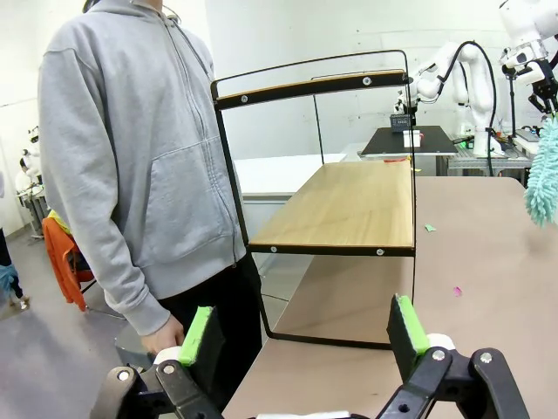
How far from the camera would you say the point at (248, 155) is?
Around 2296 millimeters

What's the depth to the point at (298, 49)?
Around 3367 millimeters

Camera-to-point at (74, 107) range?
Around 404 millimeters

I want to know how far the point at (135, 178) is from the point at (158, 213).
Around 76 millimeters

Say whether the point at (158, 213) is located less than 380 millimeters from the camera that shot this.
No

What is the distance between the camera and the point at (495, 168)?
Around 1677 millimeters

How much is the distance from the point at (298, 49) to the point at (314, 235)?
Around 3575 millimeters

